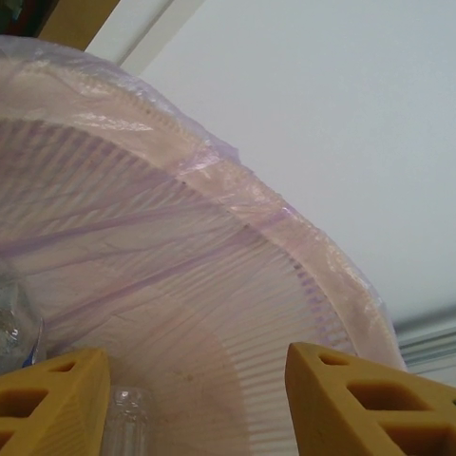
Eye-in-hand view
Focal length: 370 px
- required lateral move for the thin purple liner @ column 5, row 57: Left.
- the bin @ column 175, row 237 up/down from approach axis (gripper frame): Down: 22 millimeters.
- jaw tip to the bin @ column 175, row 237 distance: 110 millimeters.
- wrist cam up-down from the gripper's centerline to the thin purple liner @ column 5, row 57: Up: 69 millimeters.
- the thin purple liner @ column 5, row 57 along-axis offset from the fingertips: 46 millimeters.
